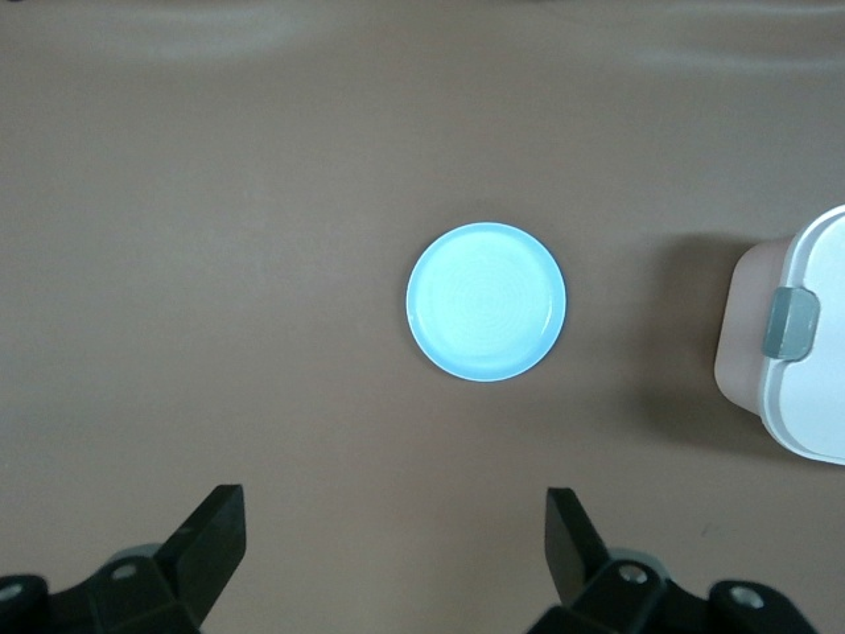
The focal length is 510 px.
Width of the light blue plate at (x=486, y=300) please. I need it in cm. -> Roughly 18.9 cm.
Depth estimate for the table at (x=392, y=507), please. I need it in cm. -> Roughly 63.8 cm.
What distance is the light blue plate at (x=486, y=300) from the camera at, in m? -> Roughly 0.613 m.
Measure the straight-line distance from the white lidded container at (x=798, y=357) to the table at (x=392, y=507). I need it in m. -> Roughly 0.464 m.
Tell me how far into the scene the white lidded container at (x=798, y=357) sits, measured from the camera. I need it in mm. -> Roughly 458 mm.
